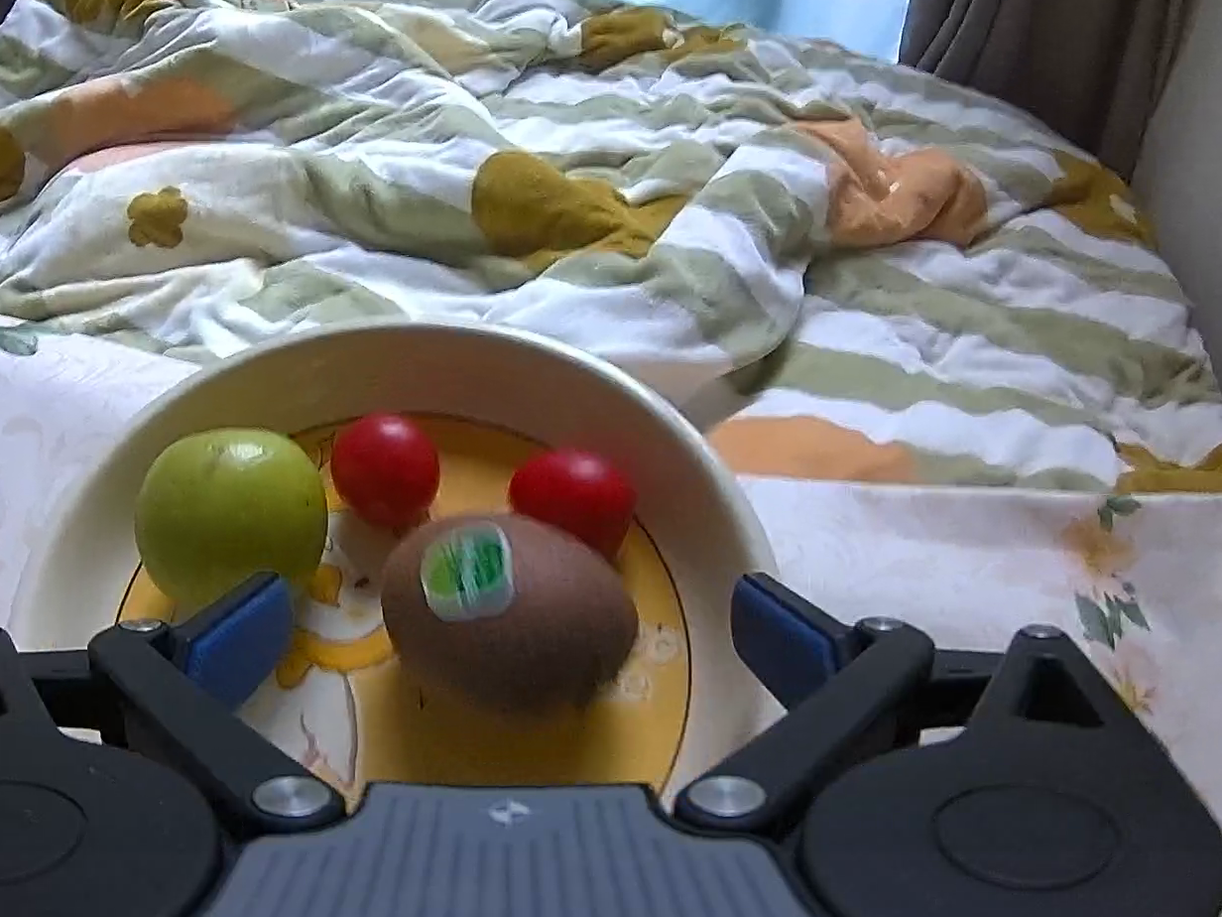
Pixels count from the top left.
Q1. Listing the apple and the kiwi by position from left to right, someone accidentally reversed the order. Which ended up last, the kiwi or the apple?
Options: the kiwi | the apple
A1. the apple

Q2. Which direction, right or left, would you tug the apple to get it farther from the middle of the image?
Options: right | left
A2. left

